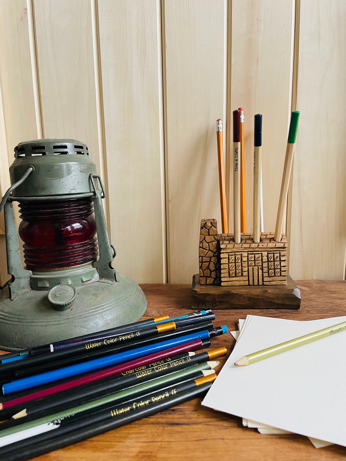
Looking at the navy blue tipped pencil at x=105, y=362, how wide is it?
0.8 centimetres.
The green colored pencil at x=286, y=175 is how far from the camera?
1. 101.0 centimetres
2. 46.3 centimetres
2
What's the span of the navy blue tipped pencil at x=105, y=362 along its longest direction?
1. 4.3 centimetres
2. 8.9 centimetres
3. 18.5 centimetres
4. 38.4 centimetres
3
How long does the black water color pencil at x=116, y=382 measure from end to end?
1. 17.6 centimetres
2. 8.7 centimetres
3. 12.4 centimetres
1
Looking at the green colored pencil at x=286, y=175, how wide is it?
0.8 centimetres.
Set the gripper width for the unfinished wood pencil at x=236, y=175: how wide is it?
0.7 centimetres.
